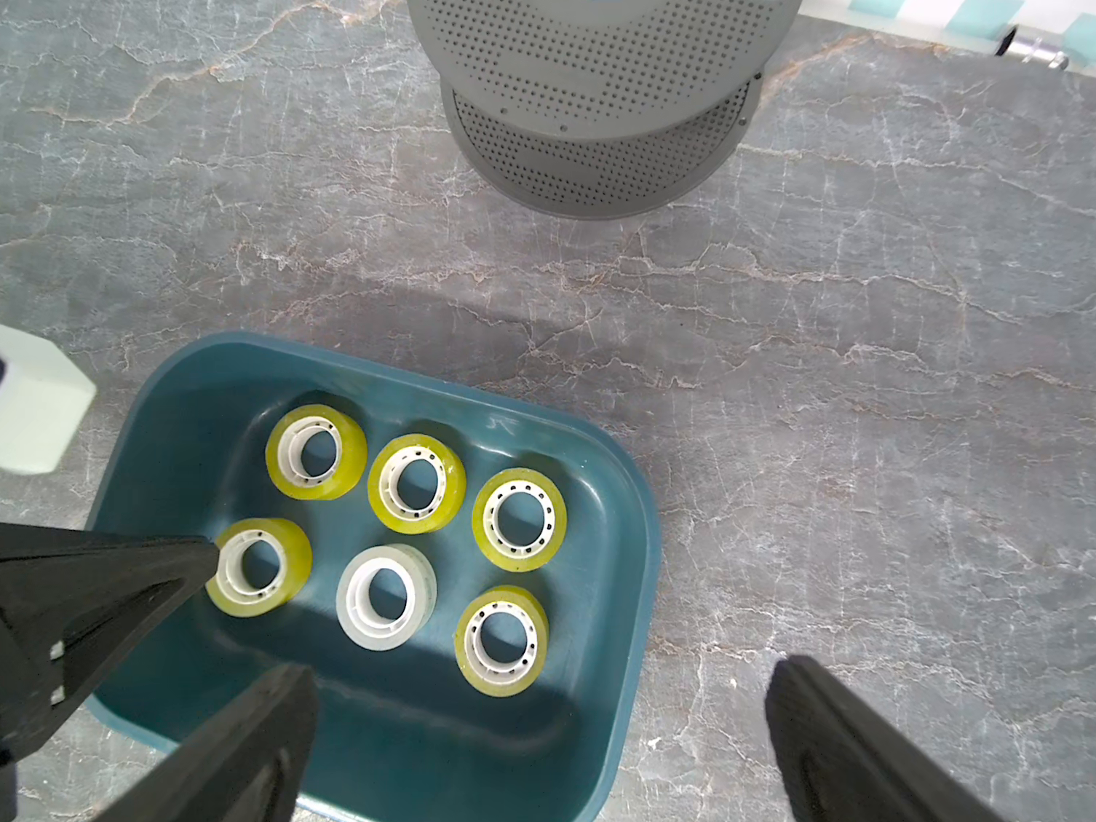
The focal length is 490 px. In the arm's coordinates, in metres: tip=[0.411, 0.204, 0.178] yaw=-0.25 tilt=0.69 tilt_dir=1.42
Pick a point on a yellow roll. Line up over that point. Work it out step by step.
Yellow roll: at (501, 678)
Where the gripper would land: (567, 602)
Error right in the picture: about -0.032 m
Error up in the picture: about -0.033 m
Picture right, in the arm's axes = (cos(yaw), sin(yaw)) = (cos(-0.25), sin(-0.25)) = (0.969, -0.247)
Picture up, in the arm's axes = (-sin(yaw), cos(yaw)) = (0.247, 0.969)
Move = error right * picture right + error up * picture up = -0.032 * (0.969, -0.247) + (-0.033) * (0.247, 0.969) = (-0.039, -0.024) m
Target = tip + move = (0.411, 0.204) + (-0.039, -0.024) = (0.372, 0.180) m
Distance to move = sqrt((-0.039)^2 + (-0.024)^2) = 0.046 m
Lined up before the move (within 0.02 m)? 0.046 >= 0.02, so no
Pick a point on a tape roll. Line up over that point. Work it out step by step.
Tape roll: at (239, 598)
Where the gripper would land: (567, 602)
Error right in the picture: about -0.168 m
Error up in the picture: about -0.001 m
Picture right, in the arm's axes = (cos(yaw), sin(yaw)) = (cos(-0.25), sin(-0.25)) = (0.969, -0.247)
Picture up, in the arm's axes = (-sin(yaw), cos(yaw)) = (0.247, 0.969)
Move = error right * picture right + error up * picture up = -0.168 * (0.969, -0.247) + (-0.001) * (0.247, 0.969) = (-0.163, 0.041) m
Target = tip + move = (0.411, 0.204) + (-0.163, 0.041) = (0.248, 0.245) m
Distance to move = sqrt((-0.163)^2 + 0.041^2) = 0.168 m
Lined up before the move (within 0.02 m)? 0.168 >= 0.02, so no
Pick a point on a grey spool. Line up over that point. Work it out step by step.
Grey spool: at (573, 68)
Where the gripper would land: (567, 602)
Error right in the picture: about 0.006 m
Error up in the picture: about 0.232 m
Picture right, in the arm's axes = (cos(yaw), sin(yaw)) = (cos(-0.25), sin(-0.25)) = (0.969, -0.247)
Picture up, in the arm's axes = (-sin(yaw), cos(yaw)) = (0.247, 0.969)
Move = error right * picture right + error up * picture up = 0.006 * (0.969, -0.247) + 0.232 * (0.247, 0.969) = (0.063, 0.223) m
Target = tip + move = (0.411, 0.204) + (0.063, 0.223) = (0.474, 0.427) m
Distance to move = sqrt(0.063^2 + 0.223^2) = 0.232 m
Lined up before the move (within 0.02 m)? 0.232 >= 0.02, so no
